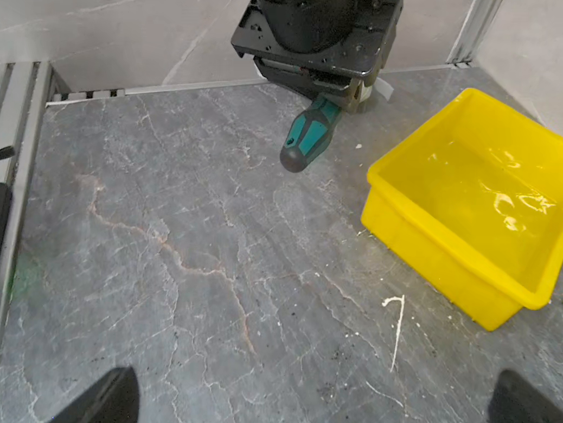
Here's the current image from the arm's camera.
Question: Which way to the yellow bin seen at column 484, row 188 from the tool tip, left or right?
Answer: Right.

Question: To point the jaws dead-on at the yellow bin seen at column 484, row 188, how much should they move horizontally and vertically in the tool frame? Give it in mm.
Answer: Right by 210 mm, down by 137 mm.

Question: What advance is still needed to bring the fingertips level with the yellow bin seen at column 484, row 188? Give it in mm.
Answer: Approx. 339 mm.

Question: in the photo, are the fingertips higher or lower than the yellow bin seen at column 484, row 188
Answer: Lower.

